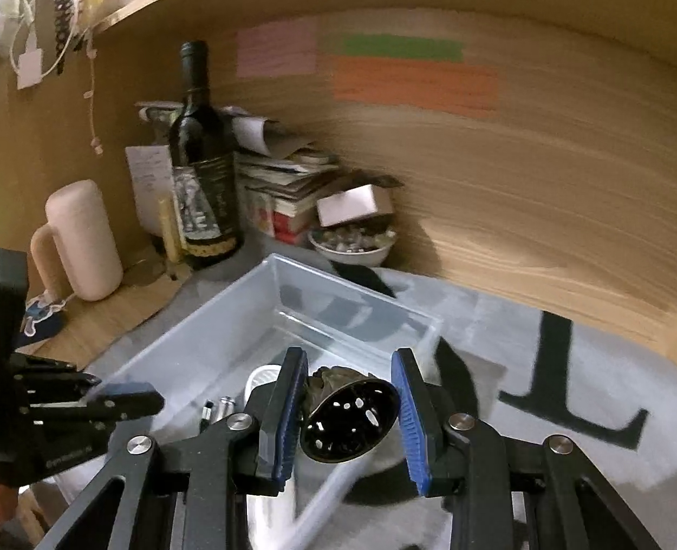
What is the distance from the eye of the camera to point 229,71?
0.46m

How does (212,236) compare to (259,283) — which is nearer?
(259,283)

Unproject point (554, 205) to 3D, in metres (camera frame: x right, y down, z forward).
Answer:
(0.255, -0.083, 0.331)

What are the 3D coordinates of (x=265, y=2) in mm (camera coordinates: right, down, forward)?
(-86, -311, 283)

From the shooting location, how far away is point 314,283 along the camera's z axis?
0.29 metres

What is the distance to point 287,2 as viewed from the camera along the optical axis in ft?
0.95

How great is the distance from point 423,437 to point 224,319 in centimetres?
23.0

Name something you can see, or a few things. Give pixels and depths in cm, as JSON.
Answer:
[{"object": "bin", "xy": [268, 308], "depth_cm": 32.0}]

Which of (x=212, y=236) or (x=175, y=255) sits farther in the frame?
(x=175, y=255)

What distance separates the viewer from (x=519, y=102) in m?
0.30

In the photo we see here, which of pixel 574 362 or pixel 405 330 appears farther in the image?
pixel 574 362

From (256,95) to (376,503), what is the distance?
0.53 m

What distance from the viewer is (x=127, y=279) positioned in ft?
1.38

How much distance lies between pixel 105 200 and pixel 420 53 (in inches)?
18.30

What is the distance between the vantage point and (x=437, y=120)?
1.172ft

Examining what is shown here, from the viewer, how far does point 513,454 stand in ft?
0.21

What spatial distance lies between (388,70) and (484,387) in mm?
368

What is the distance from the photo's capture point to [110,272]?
0.38 metres
